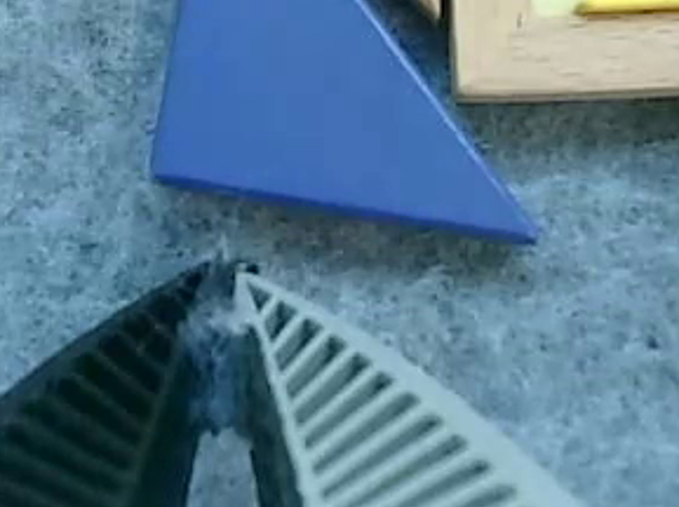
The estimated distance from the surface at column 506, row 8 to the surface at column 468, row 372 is 0.04 metres.
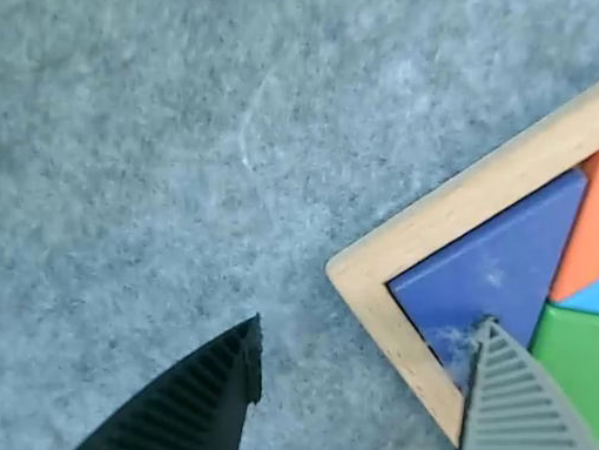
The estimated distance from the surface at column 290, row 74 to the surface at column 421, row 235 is 0.04 metres.
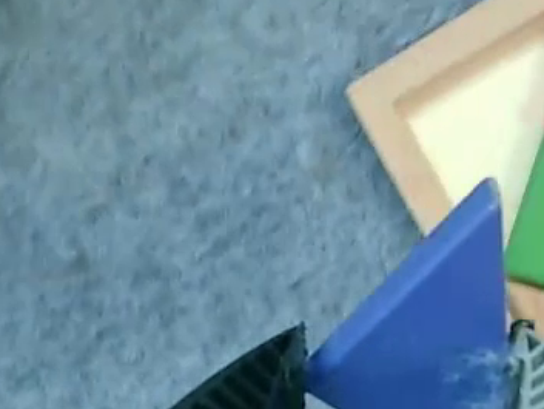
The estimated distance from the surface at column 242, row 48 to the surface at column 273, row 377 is 0.10 metres.
